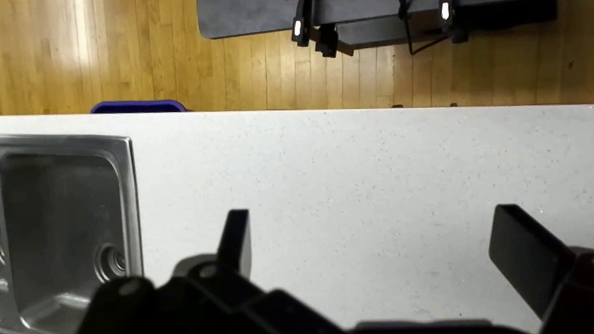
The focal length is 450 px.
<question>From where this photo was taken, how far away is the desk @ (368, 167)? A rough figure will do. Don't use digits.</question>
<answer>Sixty-five centimetres.</answer>
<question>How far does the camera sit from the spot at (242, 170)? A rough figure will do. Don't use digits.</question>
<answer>Seventy-four centimetres.</answer>
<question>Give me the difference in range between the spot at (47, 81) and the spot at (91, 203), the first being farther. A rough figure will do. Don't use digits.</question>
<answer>One hundred one centimetres.</answer>
